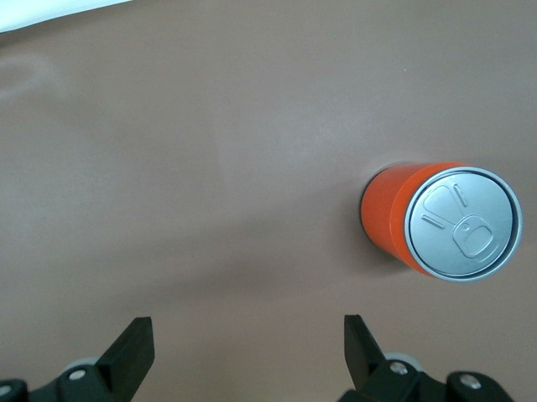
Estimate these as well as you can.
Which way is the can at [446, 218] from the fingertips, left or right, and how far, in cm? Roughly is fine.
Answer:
right: 26
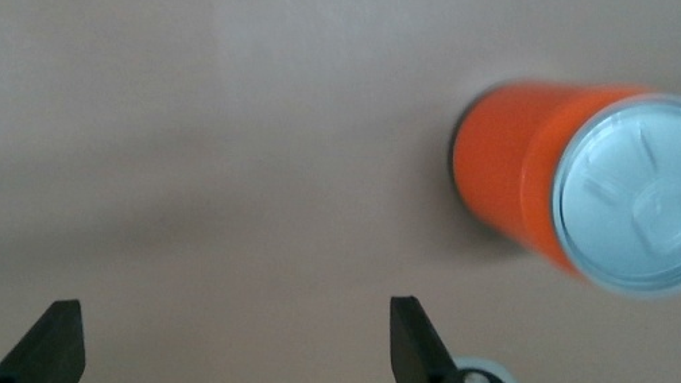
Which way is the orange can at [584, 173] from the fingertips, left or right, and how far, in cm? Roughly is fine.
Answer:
right: 27
